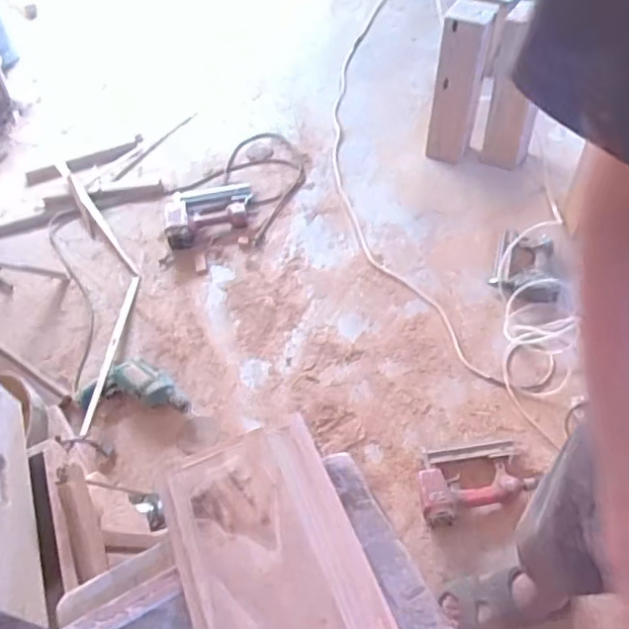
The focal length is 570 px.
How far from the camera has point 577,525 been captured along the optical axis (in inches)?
23.30

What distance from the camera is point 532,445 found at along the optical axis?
50.51 inches

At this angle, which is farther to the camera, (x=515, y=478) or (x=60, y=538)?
(x=515, y=478)

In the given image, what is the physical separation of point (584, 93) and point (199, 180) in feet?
5.462

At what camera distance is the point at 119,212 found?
1.756 m

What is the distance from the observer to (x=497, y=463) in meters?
1.246

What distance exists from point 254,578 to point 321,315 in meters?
1.089

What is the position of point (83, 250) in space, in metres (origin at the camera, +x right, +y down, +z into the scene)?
(-0.690, -0.191, 1.704)

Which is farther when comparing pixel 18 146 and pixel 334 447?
pixel 18 146

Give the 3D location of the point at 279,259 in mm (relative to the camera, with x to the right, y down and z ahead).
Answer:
(-102, -160, 1662)

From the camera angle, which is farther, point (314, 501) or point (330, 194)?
point (330, 194)

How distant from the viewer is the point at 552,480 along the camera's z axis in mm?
639

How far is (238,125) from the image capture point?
207.5 cm

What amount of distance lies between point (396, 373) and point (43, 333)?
95.5cm

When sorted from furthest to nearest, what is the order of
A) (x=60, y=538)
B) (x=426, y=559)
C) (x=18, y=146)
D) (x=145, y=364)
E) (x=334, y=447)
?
1. (x=18, y=146)
2. (x=145, y=364)
3. (x=334, y=447)
4. (x=426, y=559)
5. (x=60, y=538)

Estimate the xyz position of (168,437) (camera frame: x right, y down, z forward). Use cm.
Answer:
(-35.5, 29.9, 138.7)

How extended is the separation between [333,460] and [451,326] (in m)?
0.994

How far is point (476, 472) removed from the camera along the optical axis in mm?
1239

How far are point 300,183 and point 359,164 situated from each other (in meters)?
0.201

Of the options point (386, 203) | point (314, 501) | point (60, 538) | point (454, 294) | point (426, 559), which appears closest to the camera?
point (314, 501)

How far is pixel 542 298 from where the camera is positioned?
4.903 ft

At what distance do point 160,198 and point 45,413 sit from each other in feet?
2.584

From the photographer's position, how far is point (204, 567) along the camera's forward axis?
49.2cm
